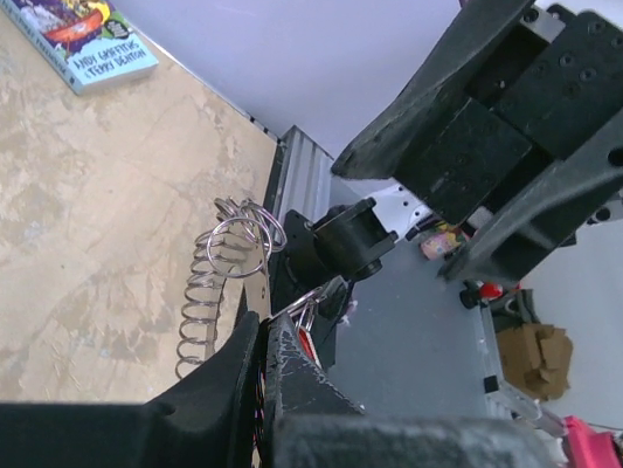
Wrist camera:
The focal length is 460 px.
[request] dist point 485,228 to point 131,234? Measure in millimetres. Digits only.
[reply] 409
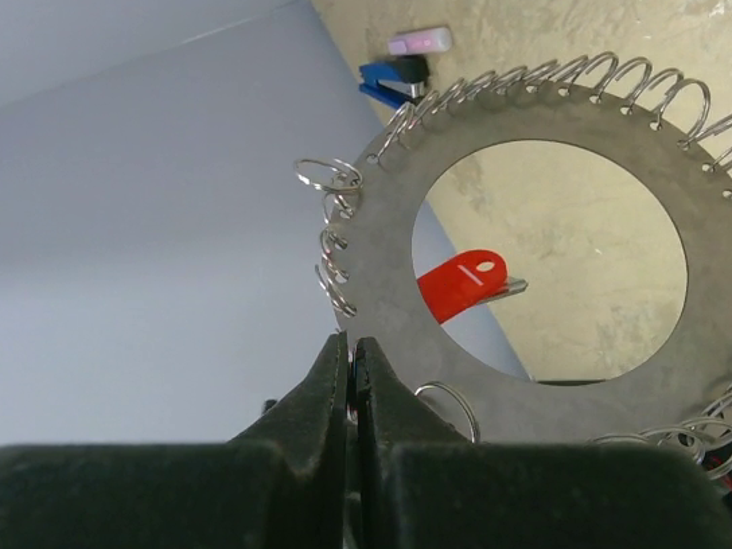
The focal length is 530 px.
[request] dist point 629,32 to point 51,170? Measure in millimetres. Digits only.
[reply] 735
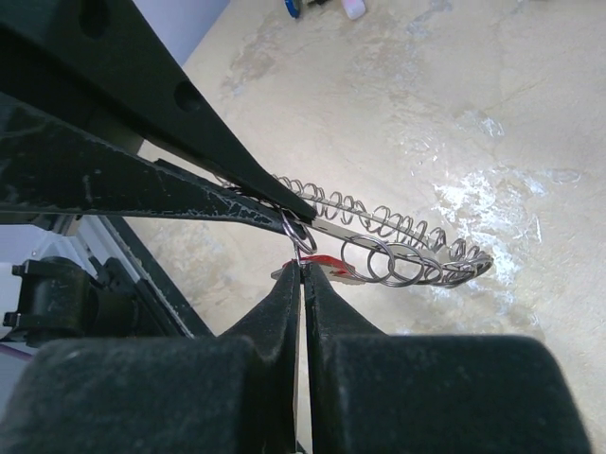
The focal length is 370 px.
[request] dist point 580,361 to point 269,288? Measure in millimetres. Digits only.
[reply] 281
